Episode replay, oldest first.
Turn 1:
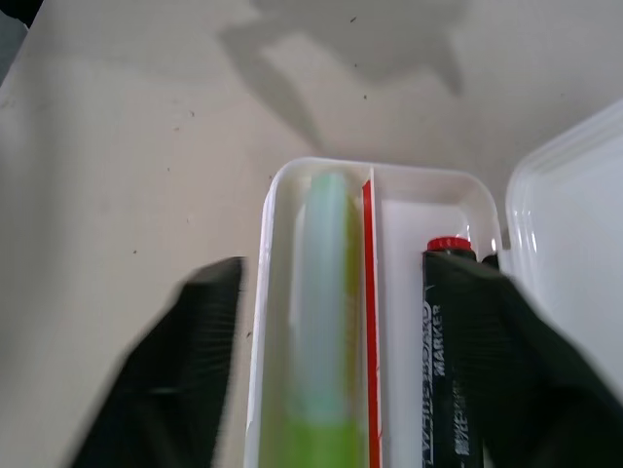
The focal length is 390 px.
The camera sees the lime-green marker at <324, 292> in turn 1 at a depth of 14.2 cm.
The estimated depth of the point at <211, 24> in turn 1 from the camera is 17.7 cm.
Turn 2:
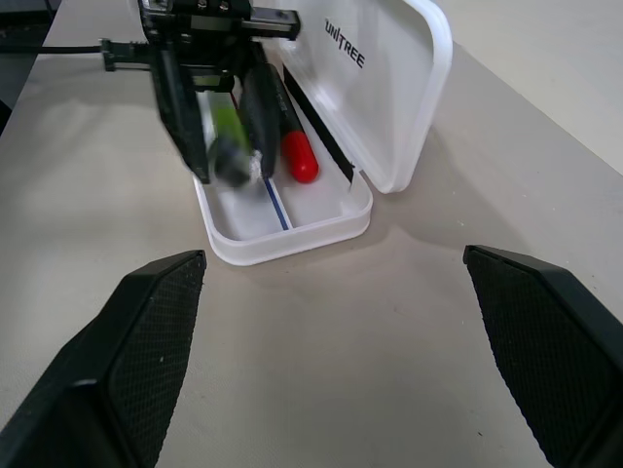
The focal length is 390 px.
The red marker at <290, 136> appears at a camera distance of 23.6 cm.
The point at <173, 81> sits 18.1 cm from the camera.
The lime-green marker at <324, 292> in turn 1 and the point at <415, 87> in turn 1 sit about 11.2 cm from each other.
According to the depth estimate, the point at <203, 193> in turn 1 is 15.2 cm from the camera.
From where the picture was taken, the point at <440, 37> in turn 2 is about 14.4 cm away.
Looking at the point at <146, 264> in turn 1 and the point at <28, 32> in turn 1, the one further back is the point at <28, 32> in turn 1.
